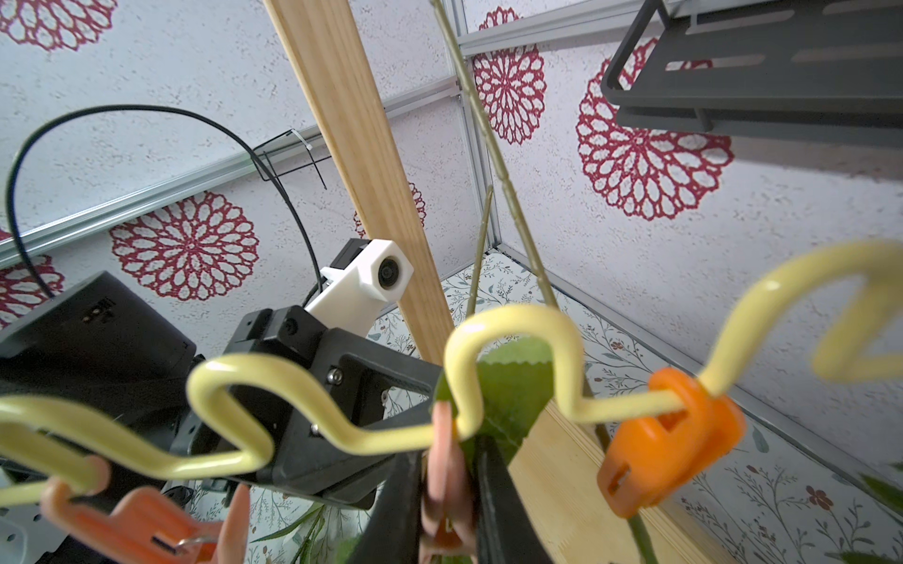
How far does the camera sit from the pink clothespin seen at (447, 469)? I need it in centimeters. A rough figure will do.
8 centimetres
